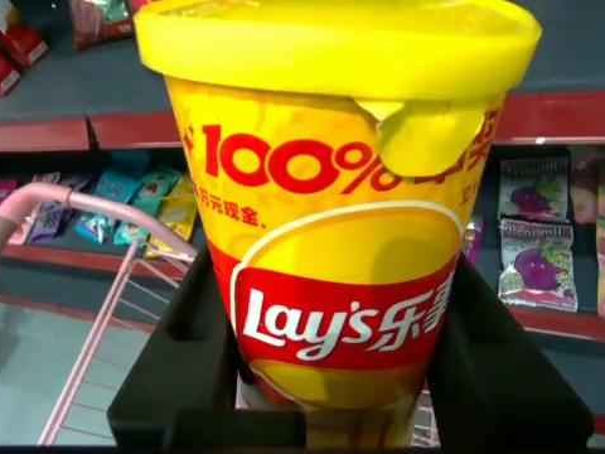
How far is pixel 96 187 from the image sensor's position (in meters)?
1.037

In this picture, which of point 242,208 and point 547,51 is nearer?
point 242,208

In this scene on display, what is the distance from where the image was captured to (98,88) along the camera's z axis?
1.667 ft

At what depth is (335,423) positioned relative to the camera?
80 mm

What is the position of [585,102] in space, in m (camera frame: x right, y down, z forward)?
(0.205, -0.090, 0.292)

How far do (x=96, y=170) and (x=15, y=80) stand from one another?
0.480m

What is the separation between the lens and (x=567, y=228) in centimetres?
63.2

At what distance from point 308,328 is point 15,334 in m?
1.694

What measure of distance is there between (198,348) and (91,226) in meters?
0.918

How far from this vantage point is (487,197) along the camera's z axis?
70.7cm

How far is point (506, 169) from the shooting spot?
725 millimetres

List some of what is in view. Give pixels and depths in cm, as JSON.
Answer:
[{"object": "can", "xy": [339, 216], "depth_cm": 5.8}]

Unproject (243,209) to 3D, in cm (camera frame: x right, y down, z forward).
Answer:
(-0.9, -0.3, 6.1)

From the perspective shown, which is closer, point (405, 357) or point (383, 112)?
point (383, 112)

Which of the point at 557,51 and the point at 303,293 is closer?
the point at 303,293

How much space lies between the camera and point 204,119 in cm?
5.6

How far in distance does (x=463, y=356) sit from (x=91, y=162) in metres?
1.204

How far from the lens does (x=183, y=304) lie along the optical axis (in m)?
0.082
